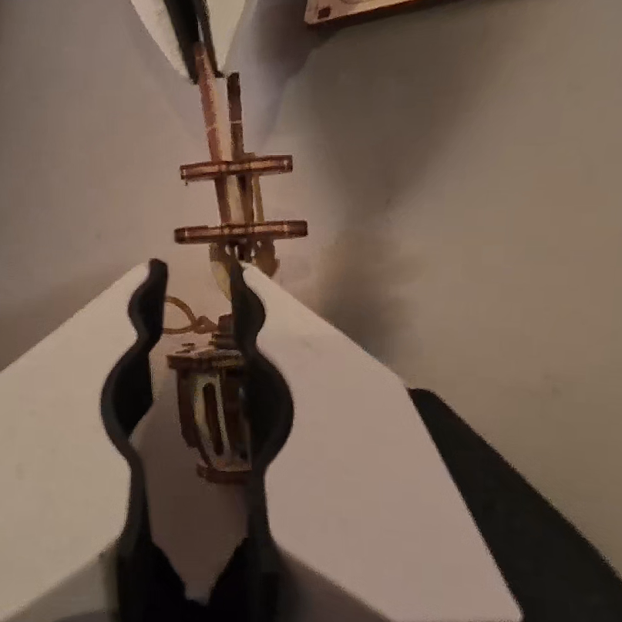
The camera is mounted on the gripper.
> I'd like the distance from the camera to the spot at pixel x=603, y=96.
about 0.196 m
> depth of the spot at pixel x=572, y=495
about 0.161 m
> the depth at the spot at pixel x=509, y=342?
about 0.179 m
